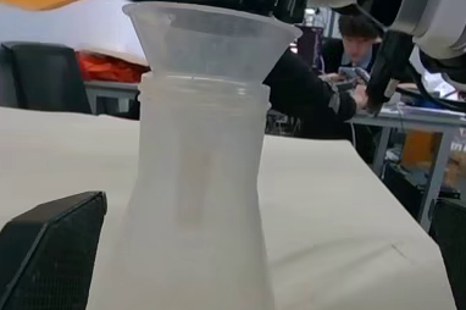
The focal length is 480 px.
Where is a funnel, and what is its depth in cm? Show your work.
Location: (188, 39)
Edges: (138, 35), (286, 49)
Apparent size = √((286 − 138)² + (49 − 35)²) = 149 px
True size ≈ 4.4 cm
Distance = focal length × true size / apparent size = 480 × 4.4 / 149 = 14.2 cm
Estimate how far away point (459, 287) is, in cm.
9.0
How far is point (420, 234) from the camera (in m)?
0.430
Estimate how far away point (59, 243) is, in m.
0.074
